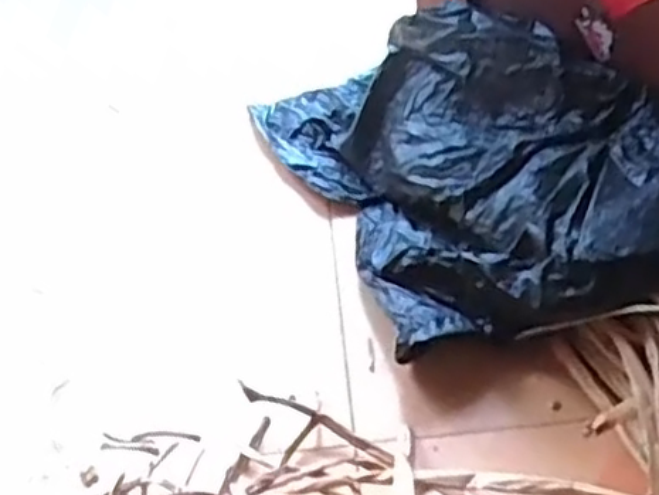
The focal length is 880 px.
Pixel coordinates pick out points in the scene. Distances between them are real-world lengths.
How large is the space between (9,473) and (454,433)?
0.464m

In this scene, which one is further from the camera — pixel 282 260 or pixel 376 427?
pixel 282 260

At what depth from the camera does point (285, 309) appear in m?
1.054

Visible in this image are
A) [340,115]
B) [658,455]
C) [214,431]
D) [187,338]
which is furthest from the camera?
[340,115]

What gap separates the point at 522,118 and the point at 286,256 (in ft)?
1.090

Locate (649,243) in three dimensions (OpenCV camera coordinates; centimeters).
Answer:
(30.6, -0.4, 85.1)

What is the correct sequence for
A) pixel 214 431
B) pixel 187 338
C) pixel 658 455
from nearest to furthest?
pixel 658 455, pixel 214 431, pixel 187 338

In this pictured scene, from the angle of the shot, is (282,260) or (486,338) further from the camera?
(282,260)

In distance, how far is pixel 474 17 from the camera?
3.509ft

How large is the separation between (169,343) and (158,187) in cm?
27.3

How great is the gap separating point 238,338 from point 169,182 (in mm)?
308

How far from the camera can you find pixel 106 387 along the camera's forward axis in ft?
3.275

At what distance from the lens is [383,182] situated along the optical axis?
1.146m

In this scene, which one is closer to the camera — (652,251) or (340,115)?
(652,251)

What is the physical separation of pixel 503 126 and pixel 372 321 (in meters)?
0.277

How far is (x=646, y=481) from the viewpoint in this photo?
0.837 m

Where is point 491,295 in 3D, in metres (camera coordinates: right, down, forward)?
(0.169, 0.050, 0.930)

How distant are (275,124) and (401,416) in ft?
1.743

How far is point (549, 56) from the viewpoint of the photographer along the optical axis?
1.013 metres

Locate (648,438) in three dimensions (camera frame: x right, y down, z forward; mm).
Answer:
(302, 181, 846)

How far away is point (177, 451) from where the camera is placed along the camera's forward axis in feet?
3.006

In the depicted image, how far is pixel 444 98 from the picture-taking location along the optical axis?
1.103 metres

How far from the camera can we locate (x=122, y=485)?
898mm
